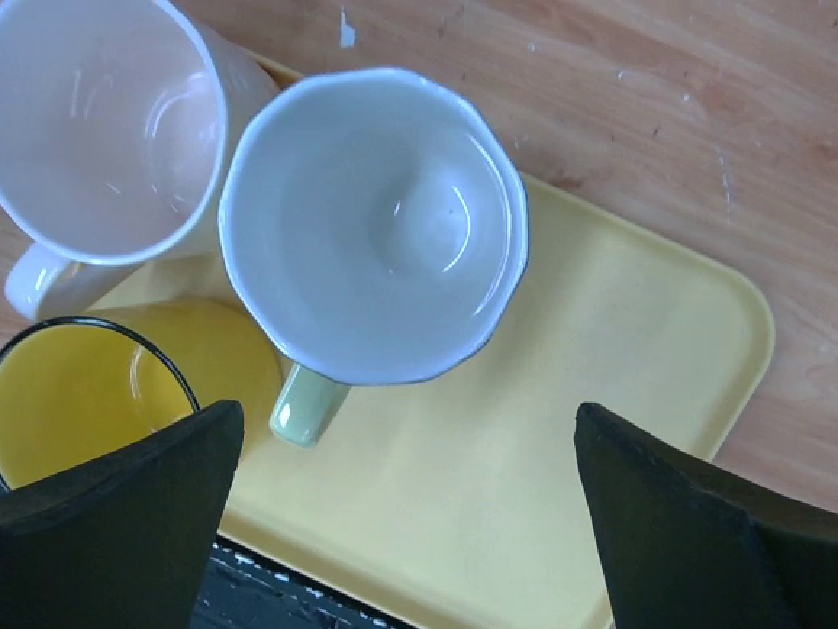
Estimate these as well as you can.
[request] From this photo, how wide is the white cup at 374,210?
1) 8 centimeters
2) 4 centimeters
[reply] 1)
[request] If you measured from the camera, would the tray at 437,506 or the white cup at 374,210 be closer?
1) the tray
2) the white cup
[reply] 2)
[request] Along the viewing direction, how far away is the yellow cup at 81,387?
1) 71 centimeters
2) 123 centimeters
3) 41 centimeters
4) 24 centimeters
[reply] 4)
